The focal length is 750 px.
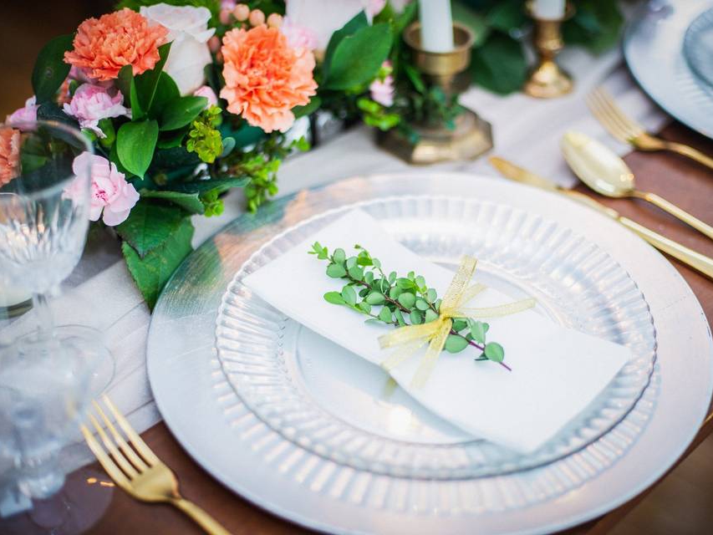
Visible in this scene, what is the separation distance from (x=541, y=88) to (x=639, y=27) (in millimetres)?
169

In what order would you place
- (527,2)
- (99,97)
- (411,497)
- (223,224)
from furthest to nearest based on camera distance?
(527,2) → (223,224) → (99,97) → (411,497)

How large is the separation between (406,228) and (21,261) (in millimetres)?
377

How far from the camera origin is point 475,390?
59 cm

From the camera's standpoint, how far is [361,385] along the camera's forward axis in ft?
2.05

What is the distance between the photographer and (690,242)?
2.64 ft

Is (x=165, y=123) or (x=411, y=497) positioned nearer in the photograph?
(x=411, y=497)

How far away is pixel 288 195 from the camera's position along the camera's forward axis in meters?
0.84

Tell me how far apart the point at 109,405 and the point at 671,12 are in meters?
0.94

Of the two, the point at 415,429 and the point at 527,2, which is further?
the point at 527,2

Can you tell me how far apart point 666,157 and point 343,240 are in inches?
17.7

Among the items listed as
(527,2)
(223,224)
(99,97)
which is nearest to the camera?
(99,97)

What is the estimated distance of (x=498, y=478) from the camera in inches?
21.3

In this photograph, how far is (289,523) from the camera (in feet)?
1.79

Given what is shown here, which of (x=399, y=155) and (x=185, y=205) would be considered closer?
(x=185, y=205)

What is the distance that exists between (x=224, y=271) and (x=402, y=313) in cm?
19

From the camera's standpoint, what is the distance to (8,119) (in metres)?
0.73

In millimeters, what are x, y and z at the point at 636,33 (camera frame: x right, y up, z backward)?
(393, 328, -1051)

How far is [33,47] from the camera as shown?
6.96 feet

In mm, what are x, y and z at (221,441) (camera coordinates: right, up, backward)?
(-101, -131, -570)

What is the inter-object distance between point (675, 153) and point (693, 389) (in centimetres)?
42

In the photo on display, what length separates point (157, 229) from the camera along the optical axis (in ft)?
2.43

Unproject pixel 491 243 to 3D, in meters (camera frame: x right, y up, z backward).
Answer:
(0.14, 0.02, -0.78)
